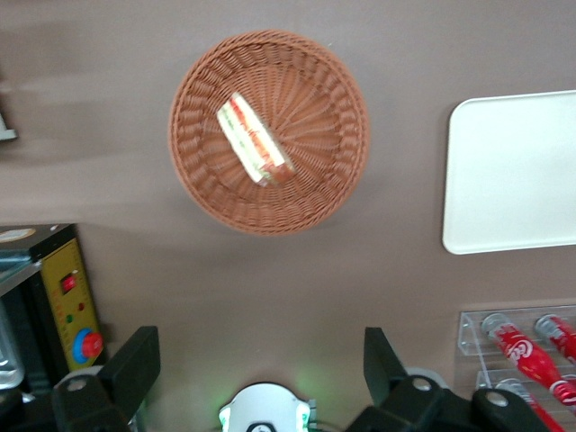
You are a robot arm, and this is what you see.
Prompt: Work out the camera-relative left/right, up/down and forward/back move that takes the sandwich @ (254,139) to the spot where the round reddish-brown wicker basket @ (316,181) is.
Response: 9.1 cm to the right / 4.4 cm down / 10.4 cm forward

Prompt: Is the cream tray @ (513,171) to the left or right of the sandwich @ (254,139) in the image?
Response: right

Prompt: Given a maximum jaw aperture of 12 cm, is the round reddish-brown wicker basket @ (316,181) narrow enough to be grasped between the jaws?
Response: no

